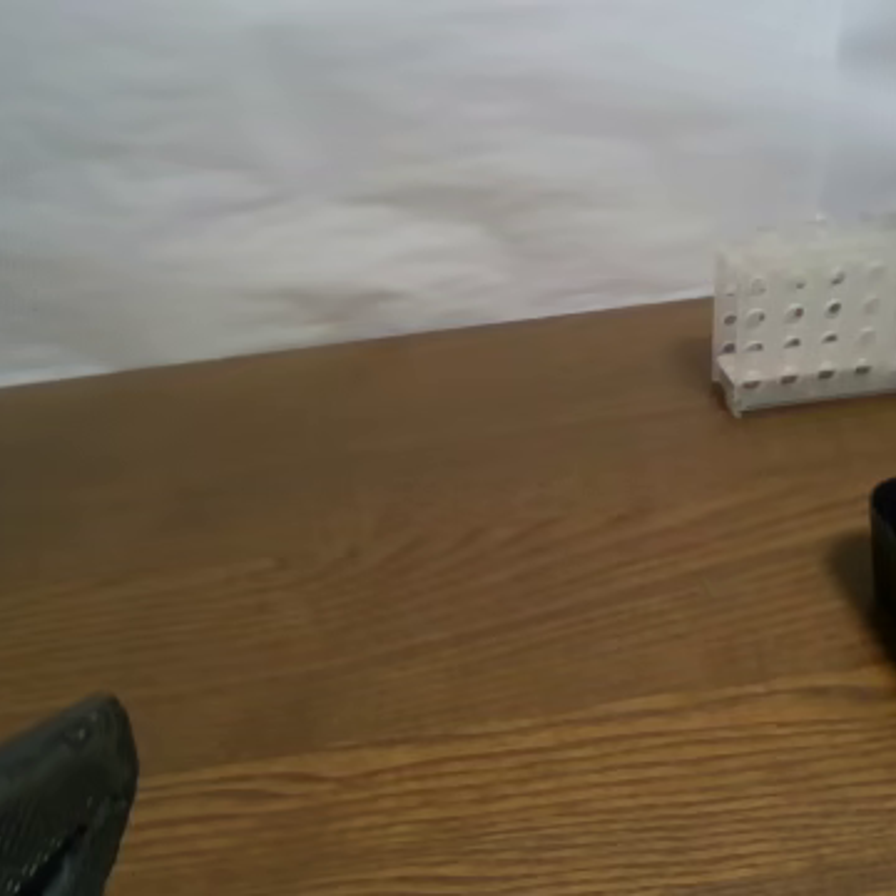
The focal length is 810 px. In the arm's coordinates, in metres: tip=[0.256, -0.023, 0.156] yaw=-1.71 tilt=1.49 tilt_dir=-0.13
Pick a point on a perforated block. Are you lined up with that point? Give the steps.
Perforated block: pixel (884, 304)
Spot straight below the gripper: below the picture
Error right in the picture: about 0.182 m
Error up in the picture: about 0.371 m
Picture right, in the arm's axes = (cos(yaw), sin(yaw)) = (cos(-1.71), sin(-1.71)) = (-0.139, -0.990)
Picture up, in the arm's axes = (-sin(yaw), cos(yaw)) = (0.990, -0.139)
Move = error right * picture right + error up * picture up = 0.182 * (-0.139, -0.990) + 0.371 * (0.990, -0.139) = (0.342, -0.232) m
New position = tip + move = (0.256, -0.023) + (0.342, -0.232) = (0.598, -0.255) m
Length of the move = sqrt(0.342^2 + (-0.232)^2) = 0.413 m
Lined up (within 0.02 m)? 0.413 >= 0.02, so no
